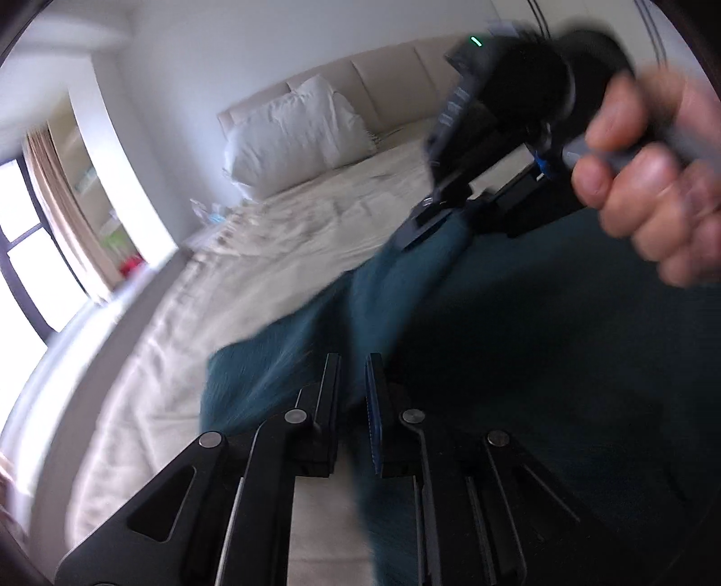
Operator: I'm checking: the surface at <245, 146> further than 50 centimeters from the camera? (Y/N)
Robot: Y
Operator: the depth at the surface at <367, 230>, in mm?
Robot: 437 millimeters
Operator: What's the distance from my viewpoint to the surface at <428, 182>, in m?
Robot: 0.546 meters
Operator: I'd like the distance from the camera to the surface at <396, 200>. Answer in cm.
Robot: 50.8 centimeters
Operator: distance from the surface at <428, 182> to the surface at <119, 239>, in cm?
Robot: 216.2 centimeters
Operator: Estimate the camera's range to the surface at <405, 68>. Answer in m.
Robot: 1.371 meters
